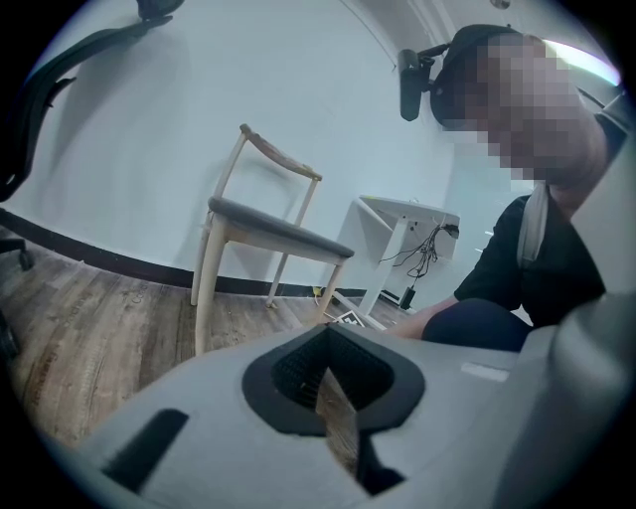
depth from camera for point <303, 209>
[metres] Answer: 0.663 m, roughly.
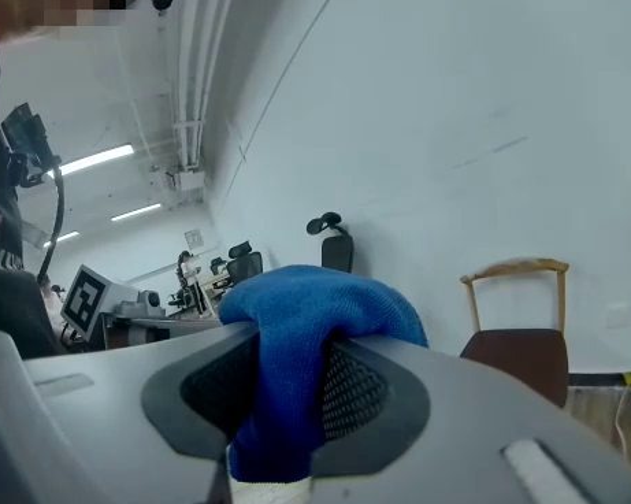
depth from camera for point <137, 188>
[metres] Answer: 3.491 m, roughly.
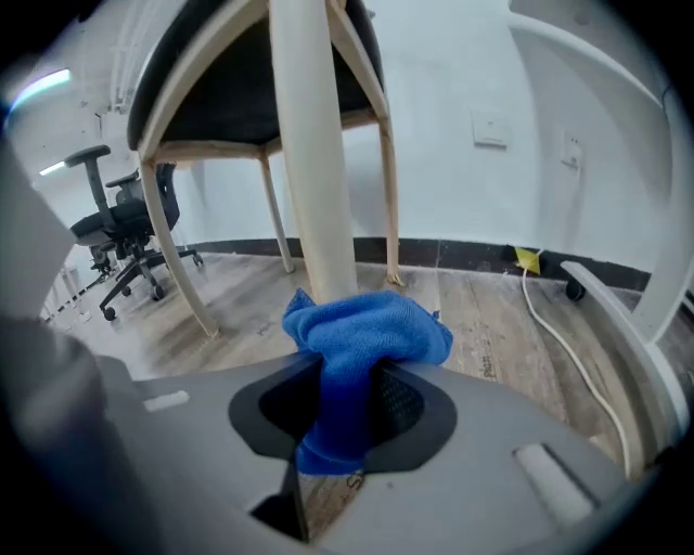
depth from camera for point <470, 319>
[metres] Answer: 0.264 m, roughly.
